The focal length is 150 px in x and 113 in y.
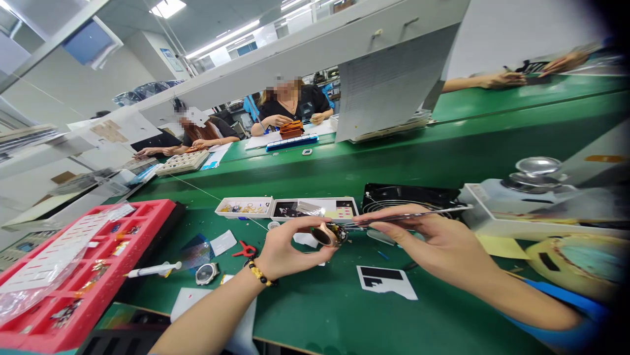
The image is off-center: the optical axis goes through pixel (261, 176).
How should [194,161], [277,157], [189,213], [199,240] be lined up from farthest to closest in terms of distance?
[194,161]
[277,157]
[189,213]
[199,240]

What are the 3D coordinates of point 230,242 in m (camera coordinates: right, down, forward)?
(-0.081, 0.228, 0.402)

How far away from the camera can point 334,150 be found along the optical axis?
634 mm

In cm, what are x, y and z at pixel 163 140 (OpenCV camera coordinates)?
(-88.8, -43.6, 138.7)

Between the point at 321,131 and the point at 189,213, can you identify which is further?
the point at 321,131

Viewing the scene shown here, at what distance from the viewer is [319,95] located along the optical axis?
913 mm

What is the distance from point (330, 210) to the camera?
15.17 inches

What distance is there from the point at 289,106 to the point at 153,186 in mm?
1119

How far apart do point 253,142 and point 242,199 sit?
624 mm

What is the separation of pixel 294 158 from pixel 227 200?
374mm

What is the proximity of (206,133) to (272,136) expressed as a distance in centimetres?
55.8

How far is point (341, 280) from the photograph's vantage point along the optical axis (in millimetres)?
271

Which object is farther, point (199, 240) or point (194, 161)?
point (194, 161)

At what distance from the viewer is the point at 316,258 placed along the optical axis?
22.1 cm

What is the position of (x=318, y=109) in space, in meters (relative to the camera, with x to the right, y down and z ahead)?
(0.376, -0.591, 1.008)

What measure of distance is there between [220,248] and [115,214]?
0.362 metres

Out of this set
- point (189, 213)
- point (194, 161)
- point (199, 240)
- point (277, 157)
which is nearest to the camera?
point (199, 240)

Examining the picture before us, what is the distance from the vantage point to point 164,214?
449 mm

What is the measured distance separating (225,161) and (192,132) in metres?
0.638

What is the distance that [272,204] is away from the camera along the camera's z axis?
1.382 ft

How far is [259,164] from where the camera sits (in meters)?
0.727

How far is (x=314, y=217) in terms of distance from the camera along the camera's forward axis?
23.2cm

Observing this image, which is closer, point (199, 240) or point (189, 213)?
point (199, 240)
